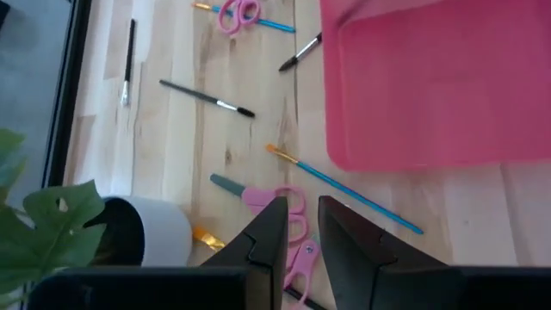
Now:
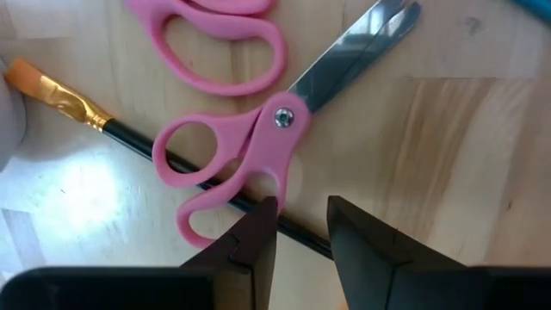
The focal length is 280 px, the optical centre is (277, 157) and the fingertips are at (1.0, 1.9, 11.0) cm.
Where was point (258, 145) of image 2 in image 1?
[299, 261]
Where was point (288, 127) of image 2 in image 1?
[311, 253]
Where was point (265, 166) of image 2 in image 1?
[302, 270]
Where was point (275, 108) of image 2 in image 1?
[306, 245]
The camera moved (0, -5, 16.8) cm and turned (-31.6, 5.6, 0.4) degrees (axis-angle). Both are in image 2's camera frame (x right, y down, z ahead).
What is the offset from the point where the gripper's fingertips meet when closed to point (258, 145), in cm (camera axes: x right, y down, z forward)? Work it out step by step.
Match in image 1: (299, 261)
Lens distortion: small
Without the rotation = (299, 261) rotated by (31.6, -5.6, -0.4) degrees = (271, 101)
Shift in y = 101 - 145 = -44 px
Pixels from centre = 101 - 157 = -56 px
Depth = (focal length * move down - pixels from centre * move ahead) / shift = (280 * (-5) - (-56) * 16.8) / (-44) = (-1400 - (-940.8)) / (-44) = -459.2 / (-44) = 10.4 cm
Right of the camera = (x - centre x) * depth / focal length = (258 - 277) * 10.4 / 280 = -0.7 cm
Down from the camera = (y - centre y) * depth / focal length = (145 - 157) * 10.4 / 280 = -0.4 cm
From the fingertips = (right, down, depth) - fingertips = (-0.7, -0.4, 10.4) - (1.0, 1.9, 11.0) = (-1.7, -2.3, -0.6) cm
Between the fingers? no
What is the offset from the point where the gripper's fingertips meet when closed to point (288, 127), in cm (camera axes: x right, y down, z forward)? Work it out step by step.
Match in image 1: (311, 253)
Lens distortion: small
Without the rotation = (311, 253) rotated by (31.6, -5.6, -0.4) degrees = (282, 94)
Shift in y = 94 - 127 = -33 px
Pixels from centre = 94 - 157 = -63 px
Depth = (focal length * move down - pixels from centre * move ahead) / shift = (280 * (-5) - (-63) * 16.8) / (-33) = (-1400 - (-1058.4)) / (-33) = -341.6 / (-33) = 10.4 cm
Right of the camera = (x - centre x) * depth / focal length = (288 - 277) * 10.4 / 280 = 0.4 cm
Down from the camera = (y - centre y) * depth / focal length = (127 - 157) * 10.4 / 280 = -1.1 cm
From the fingertips = (right, down, depth) - fingertips = (0.4, -1.1, 10.4) - (1.0, 1.9, 11.0) = (-0.6, -3.0, -0.6) cm
Between the fingers? no
